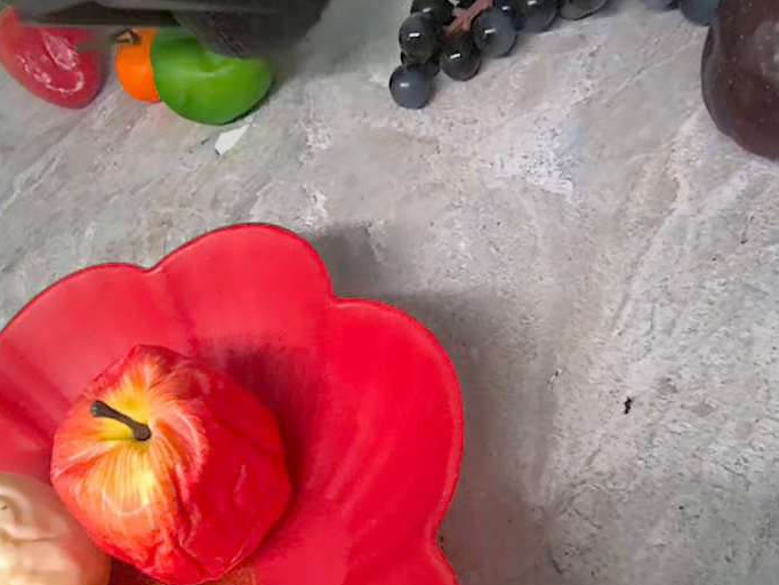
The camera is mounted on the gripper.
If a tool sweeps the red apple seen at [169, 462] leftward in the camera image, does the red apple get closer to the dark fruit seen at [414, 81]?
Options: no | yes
no
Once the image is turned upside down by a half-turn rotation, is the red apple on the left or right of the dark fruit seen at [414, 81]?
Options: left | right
right
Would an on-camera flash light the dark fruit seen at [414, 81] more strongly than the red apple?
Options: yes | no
no
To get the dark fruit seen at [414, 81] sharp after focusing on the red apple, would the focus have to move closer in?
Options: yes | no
no
